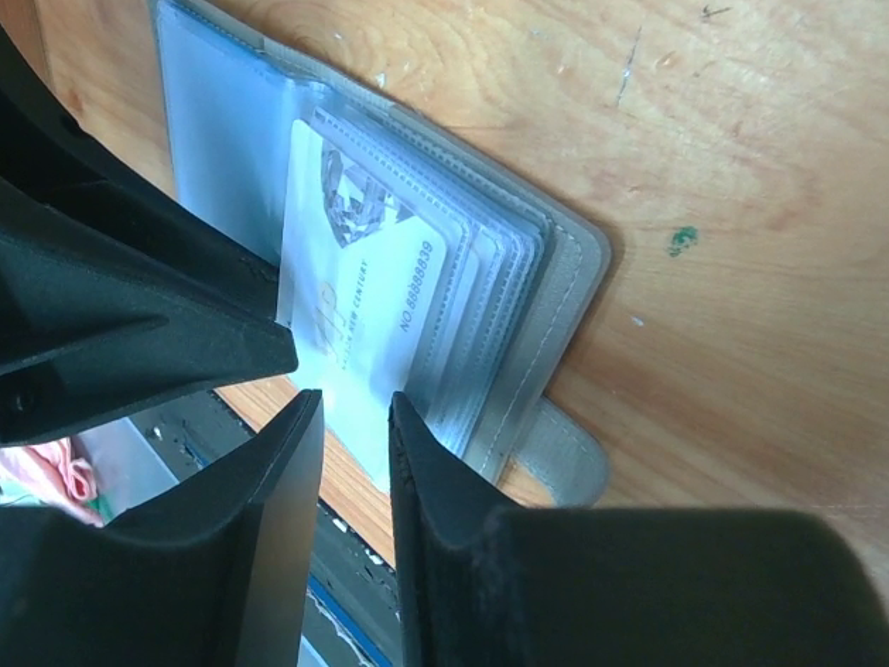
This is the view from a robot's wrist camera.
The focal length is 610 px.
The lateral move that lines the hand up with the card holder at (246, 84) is 1.1in to the left.
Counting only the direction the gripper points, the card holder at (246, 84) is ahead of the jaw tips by 2.6in.
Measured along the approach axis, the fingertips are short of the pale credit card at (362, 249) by 0.8in.
